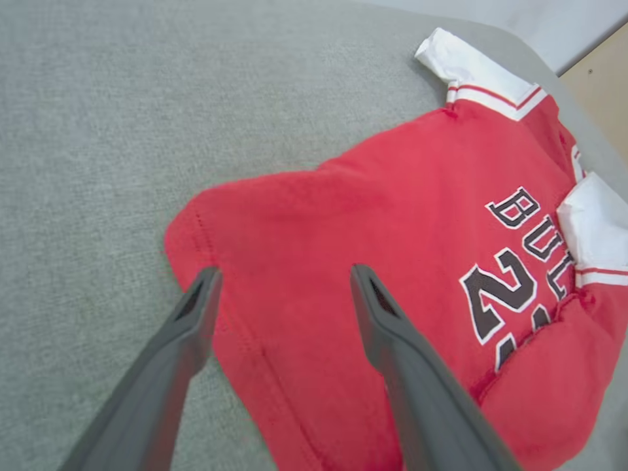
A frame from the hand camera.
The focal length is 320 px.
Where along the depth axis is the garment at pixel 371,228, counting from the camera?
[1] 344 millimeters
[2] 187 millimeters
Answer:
[2]
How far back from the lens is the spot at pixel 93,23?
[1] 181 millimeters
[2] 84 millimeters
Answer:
[1]
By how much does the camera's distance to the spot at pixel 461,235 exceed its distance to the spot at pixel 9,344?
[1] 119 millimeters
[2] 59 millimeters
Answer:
[1]
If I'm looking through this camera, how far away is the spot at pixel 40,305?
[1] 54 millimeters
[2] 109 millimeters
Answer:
[2]
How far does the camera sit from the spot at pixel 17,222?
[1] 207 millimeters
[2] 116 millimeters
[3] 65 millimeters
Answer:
[2]
